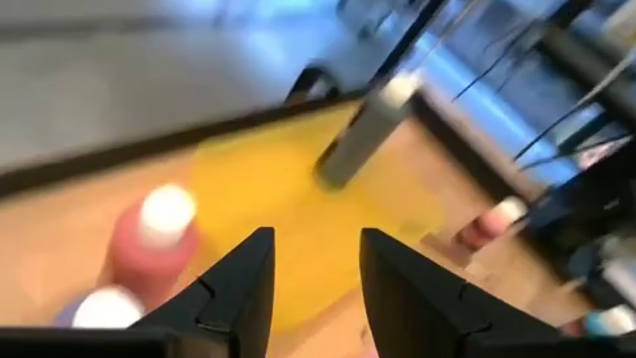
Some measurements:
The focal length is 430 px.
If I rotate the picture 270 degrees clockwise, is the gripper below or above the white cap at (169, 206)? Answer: above
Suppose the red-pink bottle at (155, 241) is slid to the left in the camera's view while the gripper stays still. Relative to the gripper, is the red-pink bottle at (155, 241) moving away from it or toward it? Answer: away from it
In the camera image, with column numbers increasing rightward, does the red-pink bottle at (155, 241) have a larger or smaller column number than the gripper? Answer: smaller
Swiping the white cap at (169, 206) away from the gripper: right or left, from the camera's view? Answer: left
